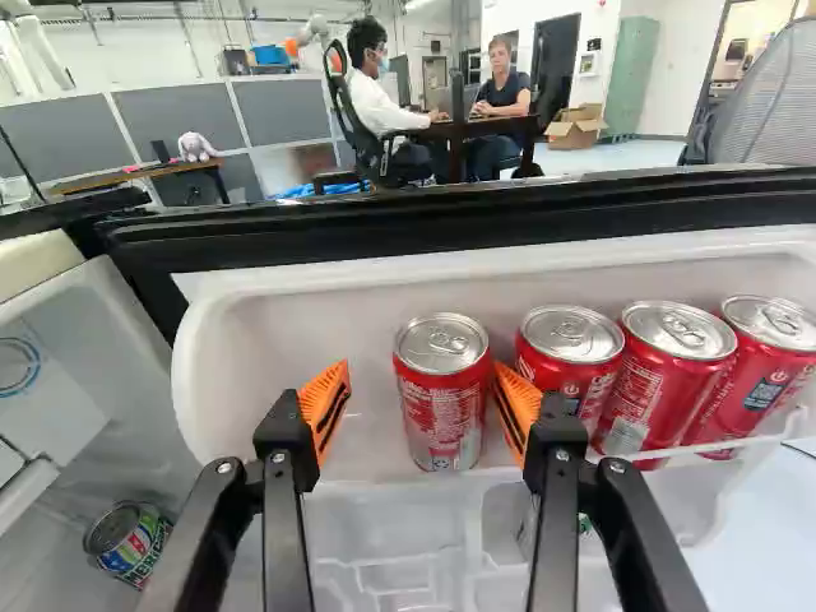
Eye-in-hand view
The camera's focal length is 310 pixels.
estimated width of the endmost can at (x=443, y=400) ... 5 cm
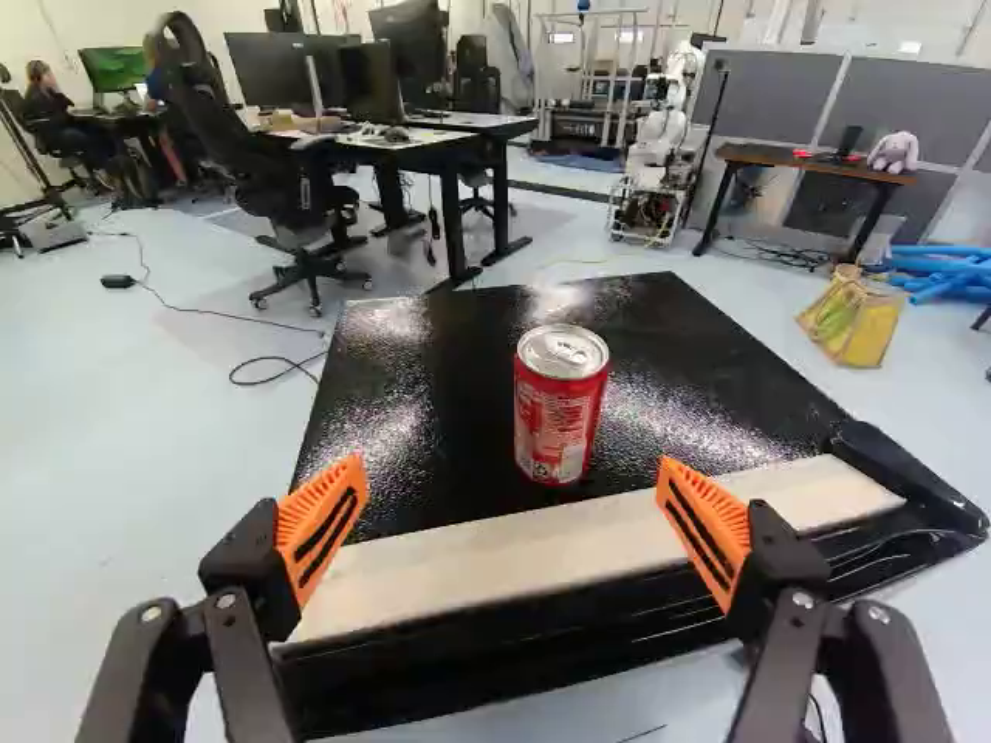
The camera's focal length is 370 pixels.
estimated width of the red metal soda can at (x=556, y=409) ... 5 cm
